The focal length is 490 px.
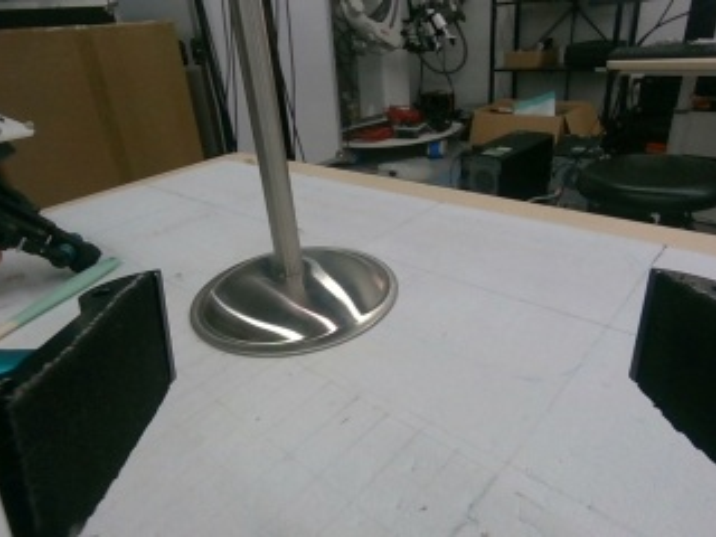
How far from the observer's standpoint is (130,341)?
0.257 feet

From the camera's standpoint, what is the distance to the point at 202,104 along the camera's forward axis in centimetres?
207.0

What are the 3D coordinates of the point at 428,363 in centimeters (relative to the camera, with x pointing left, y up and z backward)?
(-3.8, -5.2, -26.5)

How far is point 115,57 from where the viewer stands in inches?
66.81

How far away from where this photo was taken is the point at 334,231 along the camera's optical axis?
44.6 centimetres

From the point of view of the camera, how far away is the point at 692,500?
0.598 feet

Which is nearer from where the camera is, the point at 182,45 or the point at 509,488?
the point at 509,488

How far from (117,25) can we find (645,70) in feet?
5.614

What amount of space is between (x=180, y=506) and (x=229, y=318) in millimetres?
136

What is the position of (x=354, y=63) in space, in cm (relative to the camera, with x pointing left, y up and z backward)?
(2.3, 129.5, -306.7)

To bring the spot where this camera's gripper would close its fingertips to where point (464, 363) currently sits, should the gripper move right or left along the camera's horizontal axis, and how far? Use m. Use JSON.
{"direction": "right", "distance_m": 0.050}

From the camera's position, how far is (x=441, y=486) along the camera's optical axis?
0.196 m

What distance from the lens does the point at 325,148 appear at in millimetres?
2756

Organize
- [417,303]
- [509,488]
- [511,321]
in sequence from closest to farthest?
[509,488]
[511,321]
[417,303]

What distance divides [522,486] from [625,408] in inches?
2.74

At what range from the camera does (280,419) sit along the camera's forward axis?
23.7 cm

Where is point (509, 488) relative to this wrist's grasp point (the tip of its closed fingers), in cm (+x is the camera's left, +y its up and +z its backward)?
(-5.3, -8.1, -8.0)

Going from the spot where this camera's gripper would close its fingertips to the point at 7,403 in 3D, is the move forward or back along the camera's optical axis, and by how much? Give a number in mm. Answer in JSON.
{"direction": "back", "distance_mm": 60}

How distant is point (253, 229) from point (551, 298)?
0.279 m

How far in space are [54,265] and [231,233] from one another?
0.492 ft

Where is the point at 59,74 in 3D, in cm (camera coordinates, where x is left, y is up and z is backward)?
(99.1, 64.3, -158.1)

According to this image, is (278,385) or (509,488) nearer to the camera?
(509,488)

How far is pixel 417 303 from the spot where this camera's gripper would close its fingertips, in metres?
0.214

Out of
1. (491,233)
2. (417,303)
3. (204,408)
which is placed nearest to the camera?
(204,408)

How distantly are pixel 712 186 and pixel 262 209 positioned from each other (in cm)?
97.7

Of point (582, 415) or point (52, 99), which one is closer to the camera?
point (582, 415)

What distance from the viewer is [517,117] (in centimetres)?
237.9
